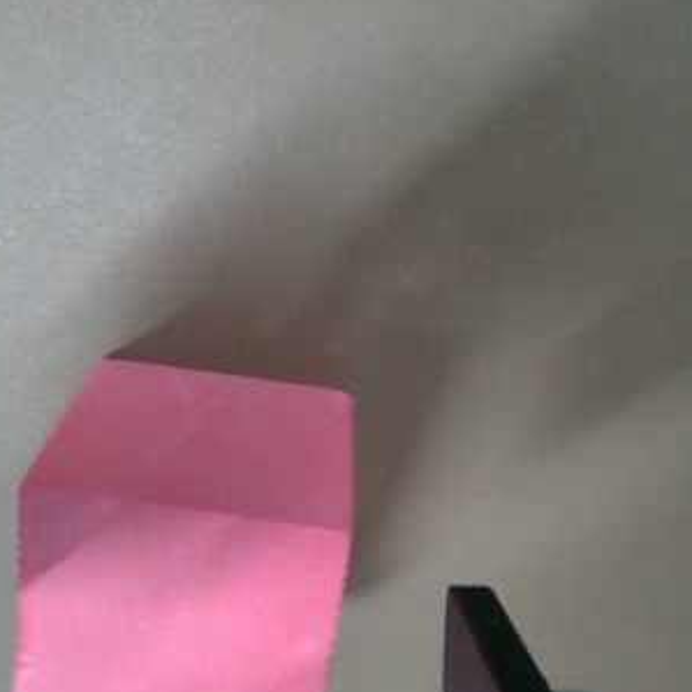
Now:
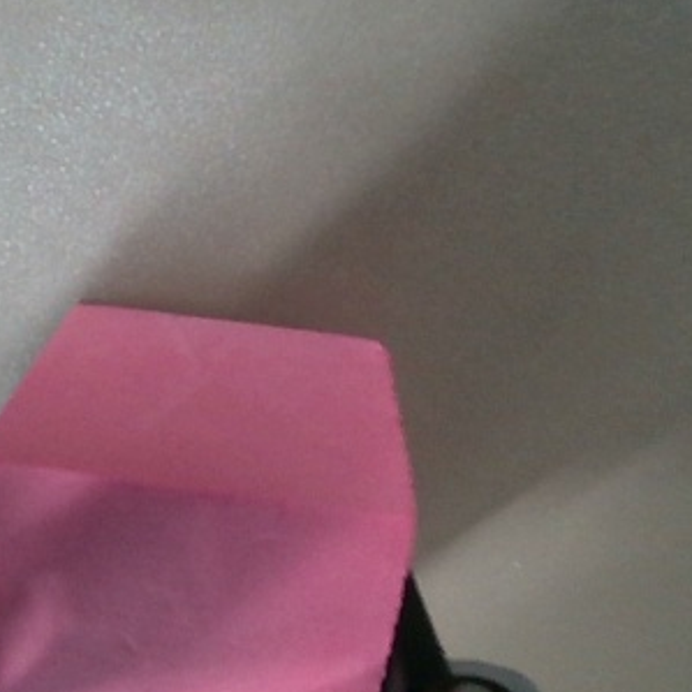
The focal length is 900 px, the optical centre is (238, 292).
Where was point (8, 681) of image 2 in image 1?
[35, 658]
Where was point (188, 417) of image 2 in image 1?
[176, 456]
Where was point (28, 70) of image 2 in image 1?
[58, 176]
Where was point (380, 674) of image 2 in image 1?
[329, 654]
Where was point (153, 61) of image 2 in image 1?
[157, 171]
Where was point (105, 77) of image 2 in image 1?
[118, 183]
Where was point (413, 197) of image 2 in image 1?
[363, 280]
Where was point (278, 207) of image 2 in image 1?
[256, 286]
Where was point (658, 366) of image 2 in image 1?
[565, 418]
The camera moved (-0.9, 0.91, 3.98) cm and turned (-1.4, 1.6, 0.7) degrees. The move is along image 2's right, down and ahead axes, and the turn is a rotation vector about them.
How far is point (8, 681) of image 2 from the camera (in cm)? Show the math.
In image 1: (35, 658)
Lens distortion: small
With the camera's turn undone = (35, 658) rotated by (1.4, -1.6, -0.7) degrees = (15, 638)
Shift in y = 638 - 681 = -43 px
Pixels from centre = 638 - 292 = 346 px
Depth = (focal length × move down - pixels from centre × move ahead) / shift = (900 × 0.91 - 346 × 3.98) / (-43) = (819 - 1377.08) / (-43) = -558.08 / (-43) = 13.0 cm
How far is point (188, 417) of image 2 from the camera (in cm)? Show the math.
In image 1: (176, 456)
Lens distortion: small
With the camera's turn undone = (176, 456) rotated by (1.4, -1.6, -0.7) degrees = (153, 435)
Shift in x = 153 - 188 = -35 px
Pixels from centre = 153 - 238 = -85 px
Depth = (focal length × move right - pixels from centre × move ahead) / shift = (900 × (-0.9) - (-85) × 3.98) / (-35) = (-810 - (-338.3)) / (-35) = -471.7 / (-35) = 13.5 cm
